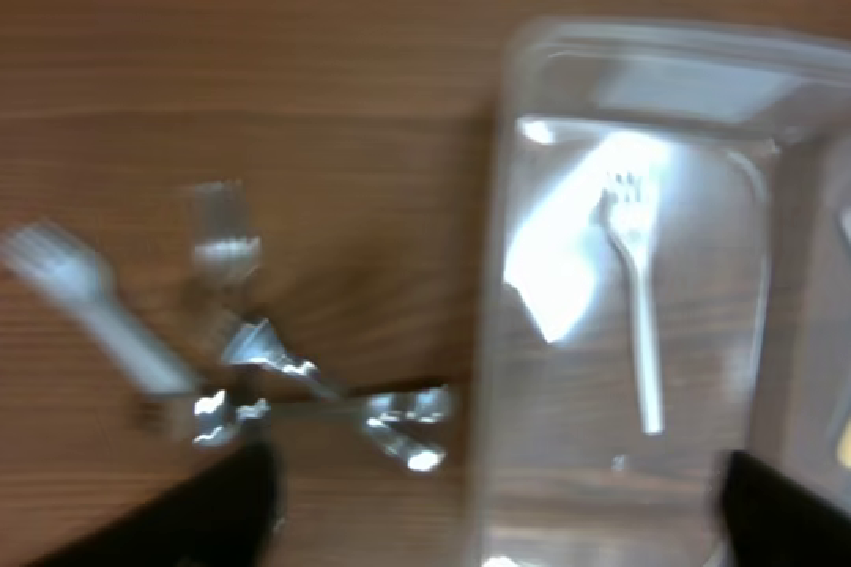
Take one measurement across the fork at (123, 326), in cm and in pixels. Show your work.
Physical span: about 13.3 cm
Opposite edges: (19, 230), (194, 391)
Span in the image = sqrt((194 - 19)^2 + (391 - 230)^2) = 238 px
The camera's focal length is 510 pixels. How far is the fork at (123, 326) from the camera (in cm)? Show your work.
Depth = focal length * physical span / span in the image = 510 * 13.3 / 238 = 28.5 cm
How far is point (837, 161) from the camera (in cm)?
31.1
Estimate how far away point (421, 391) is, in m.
0.308
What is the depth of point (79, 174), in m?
0.288
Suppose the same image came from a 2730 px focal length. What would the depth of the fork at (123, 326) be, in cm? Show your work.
Depth = focal length * physical span / span in the image = 2730 * 13.3 / 238 = 152.6 cm
